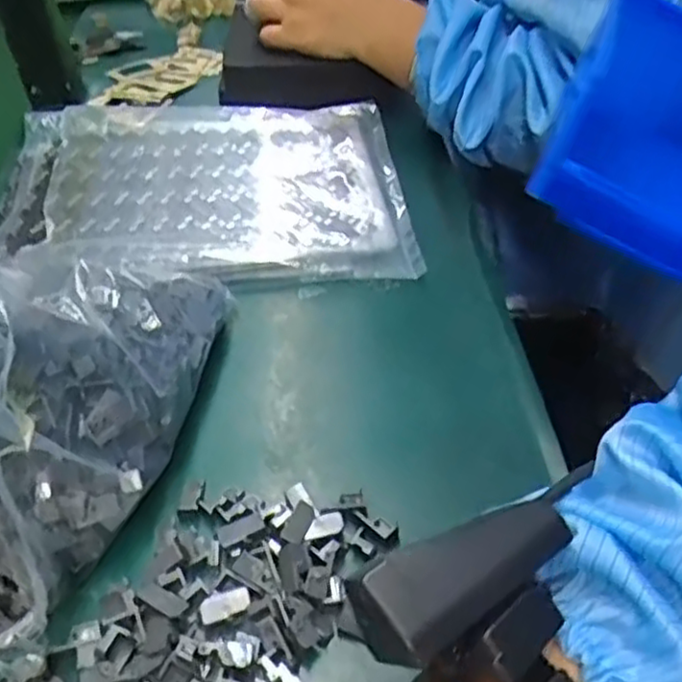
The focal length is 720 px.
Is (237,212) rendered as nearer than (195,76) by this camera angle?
Yes

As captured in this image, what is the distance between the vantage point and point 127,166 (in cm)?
53.9

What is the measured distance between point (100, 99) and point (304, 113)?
0.195 m

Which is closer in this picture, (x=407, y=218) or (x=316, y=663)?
(x=316, y=663)

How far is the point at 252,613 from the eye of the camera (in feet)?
0.961

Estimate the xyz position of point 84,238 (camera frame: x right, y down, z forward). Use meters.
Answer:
(-0.165, -0.066, 0.464)

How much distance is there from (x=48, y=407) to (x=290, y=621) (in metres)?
0.147

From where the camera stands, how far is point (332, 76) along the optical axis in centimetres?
57.9

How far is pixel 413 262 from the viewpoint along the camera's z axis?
44.5 cm

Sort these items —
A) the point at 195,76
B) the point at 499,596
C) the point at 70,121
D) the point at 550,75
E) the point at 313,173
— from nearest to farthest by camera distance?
the point at 499,596 < the point at 550,75 < the point at 313,173 < the point at 70,121 < the point at 195,76

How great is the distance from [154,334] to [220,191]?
0.179m

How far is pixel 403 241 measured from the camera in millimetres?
457

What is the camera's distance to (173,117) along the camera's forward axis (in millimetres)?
586

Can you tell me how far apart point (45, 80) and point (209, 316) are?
345 millimetres

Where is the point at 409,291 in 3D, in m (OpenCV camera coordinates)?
(0.042, -0.030, 0.438)

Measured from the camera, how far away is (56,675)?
0.280m

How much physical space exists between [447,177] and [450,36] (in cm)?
9.7

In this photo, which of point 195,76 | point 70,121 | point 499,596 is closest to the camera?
point 499,596

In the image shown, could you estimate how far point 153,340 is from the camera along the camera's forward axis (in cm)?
35.5

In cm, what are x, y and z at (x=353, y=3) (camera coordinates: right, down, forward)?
(1.0, -25.8, 55.1)

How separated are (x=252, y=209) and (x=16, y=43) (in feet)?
0.918

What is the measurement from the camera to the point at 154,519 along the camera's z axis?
336 mm

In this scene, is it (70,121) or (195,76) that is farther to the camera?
(195,76)
